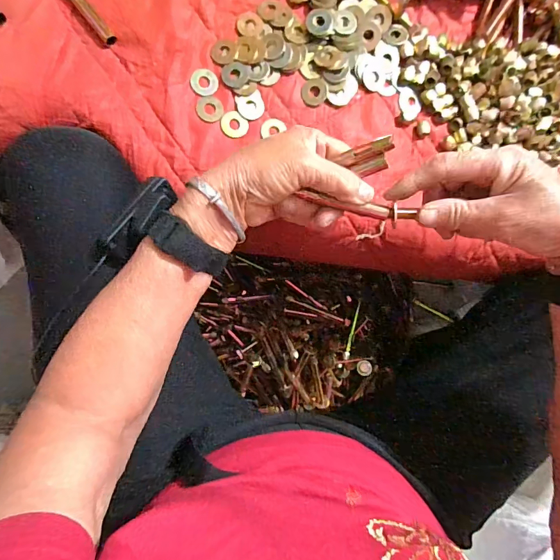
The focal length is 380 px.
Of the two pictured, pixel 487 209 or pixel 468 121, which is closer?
pixel 487 209

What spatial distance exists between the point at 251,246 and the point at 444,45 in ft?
1.157

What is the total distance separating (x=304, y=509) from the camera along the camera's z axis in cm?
27.0

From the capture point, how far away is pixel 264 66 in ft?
1.174

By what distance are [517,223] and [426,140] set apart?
0.544 feet

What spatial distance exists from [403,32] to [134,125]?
274 millimetres

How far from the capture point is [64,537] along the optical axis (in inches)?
7.52

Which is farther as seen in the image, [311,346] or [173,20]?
[311,346]

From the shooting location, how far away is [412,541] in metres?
0.248

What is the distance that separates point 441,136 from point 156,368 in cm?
34.4

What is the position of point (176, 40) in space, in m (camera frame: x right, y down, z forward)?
(-0.095, -0.220, 0.349)

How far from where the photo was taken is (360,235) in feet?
1.238

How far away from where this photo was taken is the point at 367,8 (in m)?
0.364

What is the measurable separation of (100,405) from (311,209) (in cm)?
21.1

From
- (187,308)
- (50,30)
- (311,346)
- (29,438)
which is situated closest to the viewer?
(29,438)

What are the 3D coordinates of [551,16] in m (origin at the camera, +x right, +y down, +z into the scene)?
(0.270, -0.261, 0.377)

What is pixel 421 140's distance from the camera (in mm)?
381

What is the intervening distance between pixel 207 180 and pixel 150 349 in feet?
0.430

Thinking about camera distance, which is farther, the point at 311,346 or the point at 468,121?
the point at 311,346

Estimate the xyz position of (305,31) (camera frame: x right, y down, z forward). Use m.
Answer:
(0.024, -0.236, 0.361)

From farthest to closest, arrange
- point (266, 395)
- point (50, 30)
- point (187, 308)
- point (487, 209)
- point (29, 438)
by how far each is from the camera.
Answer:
1. point (266, 395)
2. point (50, 30)
3. point (187, 308)
4. point (487, 209)
5. point (29, 438)

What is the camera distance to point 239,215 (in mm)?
289

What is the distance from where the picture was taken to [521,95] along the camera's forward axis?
365 millimetres
